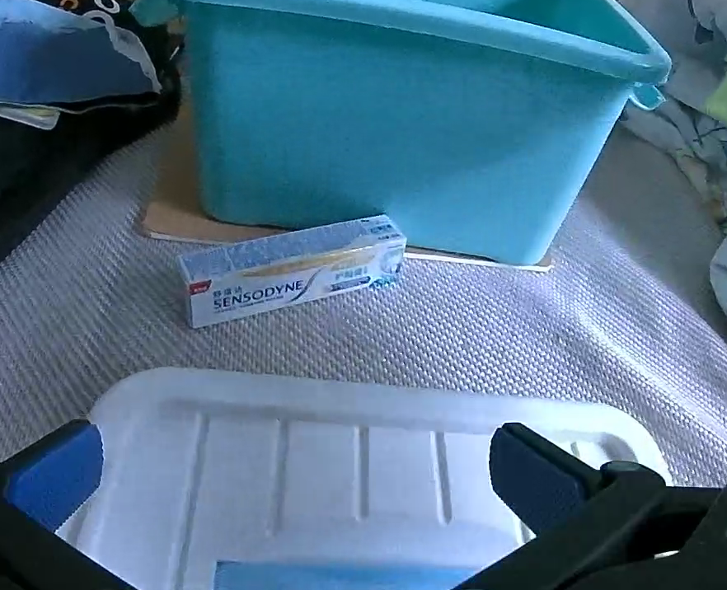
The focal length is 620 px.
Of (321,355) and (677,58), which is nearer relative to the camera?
(321,355)

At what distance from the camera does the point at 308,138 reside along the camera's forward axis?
307 millimetres

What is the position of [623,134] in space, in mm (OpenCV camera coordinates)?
(238, -141, 509)

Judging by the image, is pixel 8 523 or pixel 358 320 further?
pixel 358 320

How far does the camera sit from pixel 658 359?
0.333 m

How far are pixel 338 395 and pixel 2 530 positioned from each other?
199 millimetres

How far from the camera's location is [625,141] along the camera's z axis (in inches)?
20.05

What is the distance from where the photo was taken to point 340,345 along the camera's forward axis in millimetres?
304

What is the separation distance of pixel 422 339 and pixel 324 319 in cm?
5.2

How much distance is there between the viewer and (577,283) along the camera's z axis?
372 millimetres

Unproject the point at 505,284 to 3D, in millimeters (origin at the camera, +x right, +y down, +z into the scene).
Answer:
(85, -6, 360)

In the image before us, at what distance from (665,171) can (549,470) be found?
1.510 feet

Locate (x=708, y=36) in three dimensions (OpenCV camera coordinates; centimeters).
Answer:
(29.3, -20.8, 42.2)

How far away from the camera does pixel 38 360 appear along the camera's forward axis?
0.261 metres

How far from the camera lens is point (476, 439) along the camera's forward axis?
0.866 feet

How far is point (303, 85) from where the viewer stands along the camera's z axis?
0.282 m

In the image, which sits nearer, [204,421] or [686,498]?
[686,498]

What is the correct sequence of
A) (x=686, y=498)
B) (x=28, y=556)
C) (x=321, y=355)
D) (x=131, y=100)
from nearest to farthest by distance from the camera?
(x=28, y=556) → (x=686, y=498) → (x=321, y=355) → (x=131, y=100)

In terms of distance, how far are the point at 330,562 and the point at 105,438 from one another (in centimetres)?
10.2

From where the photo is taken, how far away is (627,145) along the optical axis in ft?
1.662

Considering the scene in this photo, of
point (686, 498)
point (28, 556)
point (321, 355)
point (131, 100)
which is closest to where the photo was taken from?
point (28, 556)

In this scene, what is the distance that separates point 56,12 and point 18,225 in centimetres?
21.1

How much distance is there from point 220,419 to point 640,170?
1.390 ft
